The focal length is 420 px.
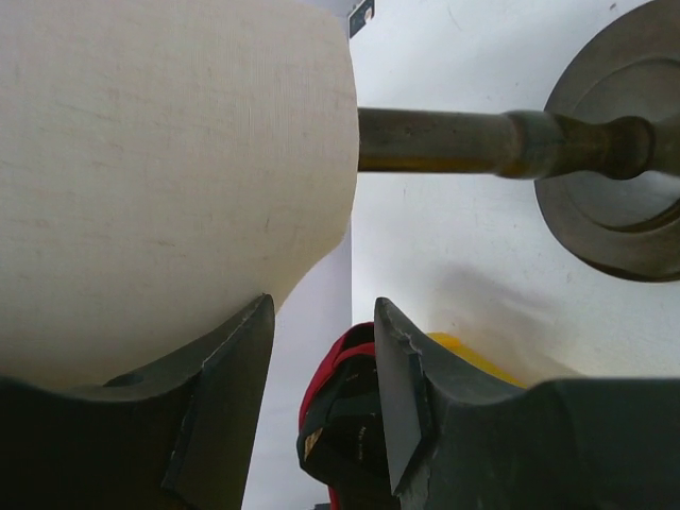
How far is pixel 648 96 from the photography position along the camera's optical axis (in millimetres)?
220

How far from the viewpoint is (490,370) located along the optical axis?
0.392 meters

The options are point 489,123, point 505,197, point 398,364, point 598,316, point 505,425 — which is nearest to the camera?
point 505,425

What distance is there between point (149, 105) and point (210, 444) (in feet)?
0.268

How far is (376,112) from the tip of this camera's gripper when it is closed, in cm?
8.5

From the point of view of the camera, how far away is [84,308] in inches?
4.32

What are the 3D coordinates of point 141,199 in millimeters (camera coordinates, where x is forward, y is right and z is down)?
(107, -51, -16)

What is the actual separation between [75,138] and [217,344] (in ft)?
0.196

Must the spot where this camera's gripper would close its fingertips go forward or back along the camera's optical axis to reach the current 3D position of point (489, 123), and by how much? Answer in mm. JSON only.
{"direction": "forward", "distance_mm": 35}

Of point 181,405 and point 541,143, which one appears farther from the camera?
point 541,143

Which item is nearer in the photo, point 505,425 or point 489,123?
point 505,425

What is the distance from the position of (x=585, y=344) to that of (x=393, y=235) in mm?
330

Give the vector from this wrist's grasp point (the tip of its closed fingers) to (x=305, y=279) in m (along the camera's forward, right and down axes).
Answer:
(0.670, -0.062, 0.020)

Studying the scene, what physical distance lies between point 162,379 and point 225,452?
0.081 ft

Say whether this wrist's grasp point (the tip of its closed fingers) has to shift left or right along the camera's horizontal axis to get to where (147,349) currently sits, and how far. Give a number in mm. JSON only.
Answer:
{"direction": "left", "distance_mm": 52}

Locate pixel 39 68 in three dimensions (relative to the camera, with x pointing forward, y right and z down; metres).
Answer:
(0.094, -0.069, -0.044)

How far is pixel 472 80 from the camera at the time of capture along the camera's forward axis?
398mm

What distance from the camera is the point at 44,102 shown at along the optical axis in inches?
3.73

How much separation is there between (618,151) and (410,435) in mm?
210

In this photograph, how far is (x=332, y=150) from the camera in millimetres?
127

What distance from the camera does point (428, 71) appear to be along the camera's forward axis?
0.473 m

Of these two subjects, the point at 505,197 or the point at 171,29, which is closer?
the point at 171,29

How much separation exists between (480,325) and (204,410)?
380mm

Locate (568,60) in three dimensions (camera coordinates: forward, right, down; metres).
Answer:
(0.292, 0.162, -0.143)

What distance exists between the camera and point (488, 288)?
39.9 cm

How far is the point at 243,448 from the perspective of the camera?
0.348ft

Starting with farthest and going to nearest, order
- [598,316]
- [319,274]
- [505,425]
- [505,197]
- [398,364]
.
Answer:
[319,274] > [505,197] > [598,316] > [398,364] > [505,425]
